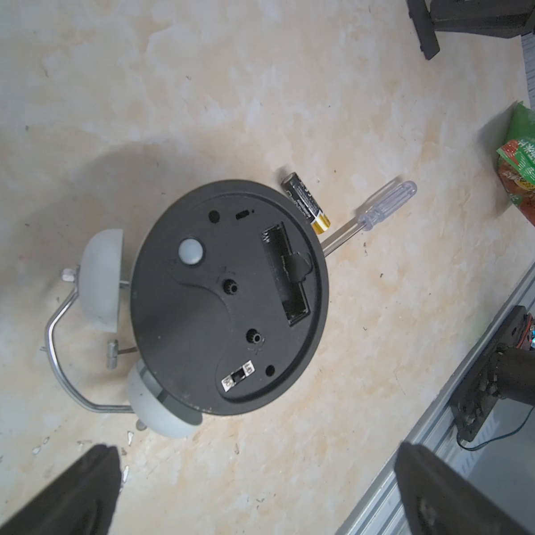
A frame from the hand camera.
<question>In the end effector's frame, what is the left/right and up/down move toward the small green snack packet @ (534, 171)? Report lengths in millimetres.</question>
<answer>Right: 322 millimetres, up: 39 millimetres</answer>
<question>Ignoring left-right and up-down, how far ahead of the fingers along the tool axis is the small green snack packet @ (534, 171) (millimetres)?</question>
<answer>Approx. 288 millimetres</answer>
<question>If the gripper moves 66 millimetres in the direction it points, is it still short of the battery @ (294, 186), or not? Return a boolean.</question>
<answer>True</answer>
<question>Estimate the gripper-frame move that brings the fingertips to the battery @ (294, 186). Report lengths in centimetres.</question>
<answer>Right: 3.4 centimetres, up: 4.7 centimetres, forward: 16.0 centimetres</answer>
